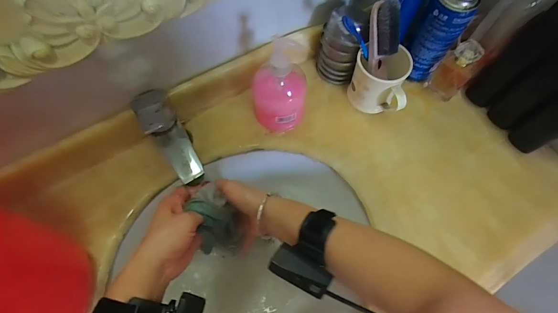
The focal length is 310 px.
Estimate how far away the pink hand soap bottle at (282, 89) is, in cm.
46.9
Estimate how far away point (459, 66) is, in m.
0.496
